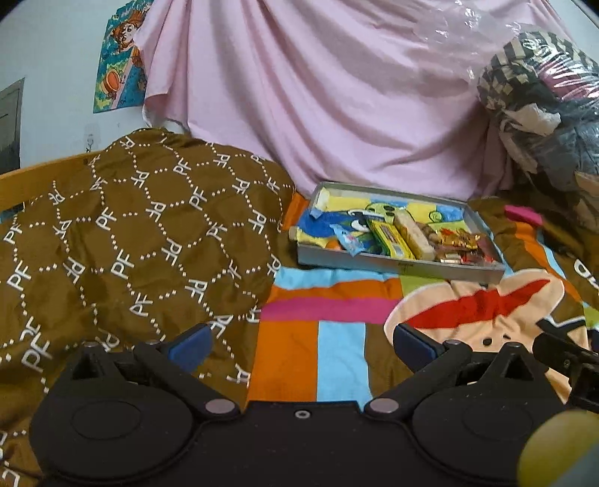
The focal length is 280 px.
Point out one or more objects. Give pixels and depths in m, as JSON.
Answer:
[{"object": "yellow packet", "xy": [389, 240], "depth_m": 0.438}, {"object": "blue packet", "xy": [346, 239], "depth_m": 0.433}, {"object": "beige bar", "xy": [413, 234], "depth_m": 0.443}, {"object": "brown patterned pillow", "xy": [123, 244], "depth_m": 0.313}, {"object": "shallow grey tray", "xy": [397, 267], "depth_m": 0.411}, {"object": "pink sheet", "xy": [318, 94], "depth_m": 0.567}]

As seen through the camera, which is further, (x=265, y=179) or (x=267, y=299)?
(x=265, y=179)

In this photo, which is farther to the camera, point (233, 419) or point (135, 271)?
point (135, 271)

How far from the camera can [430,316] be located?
36.7 cm

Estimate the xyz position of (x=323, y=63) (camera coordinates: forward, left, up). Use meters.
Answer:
(0.532, -0.048, 0.448)

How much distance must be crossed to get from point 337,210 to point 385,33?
49.1cm

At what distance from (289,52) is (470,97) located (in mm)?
472

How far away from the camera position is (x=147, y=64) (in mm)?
468

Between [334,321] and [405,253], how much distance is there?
16.2cm

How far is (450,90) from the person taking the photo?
1.818 feet

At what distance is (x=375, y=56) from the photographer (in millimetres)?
517

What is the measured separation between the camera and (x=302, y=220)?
468mm

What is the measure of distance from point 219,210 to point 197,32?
0.475m

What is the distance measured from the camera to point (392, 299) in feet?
1.273

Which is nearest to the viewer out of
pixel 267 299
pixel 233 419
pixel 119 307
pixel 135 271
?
pixel 233 419

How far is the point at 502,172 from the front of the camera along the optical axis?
1.909 feet

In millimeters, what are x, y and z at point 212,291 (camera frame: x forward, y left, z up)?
(341, 114, -42)

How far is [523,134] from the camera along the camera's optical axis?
416 millimetres
